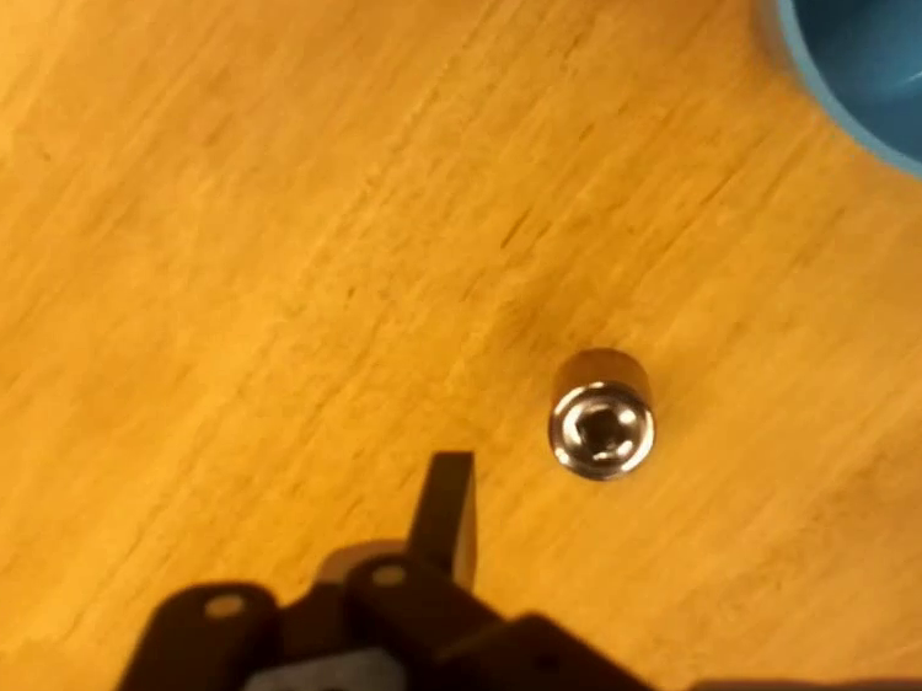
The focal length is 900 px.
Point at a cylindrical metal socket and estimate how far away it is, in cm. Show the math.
Location: (600, 416)
Edges: (601, 349), (601, 480)
Apparent span = 480 − 349 = 131 px
Real span ≈ 3.5 cm
Distance from the camera = focal length × real span ÷ apparent span = 900 × 3.5 ÷ 131 = 24.0 cm
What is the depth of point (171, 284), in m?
0.248
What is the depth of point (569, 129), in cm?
22.8
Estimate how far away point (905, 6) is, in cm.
21.3
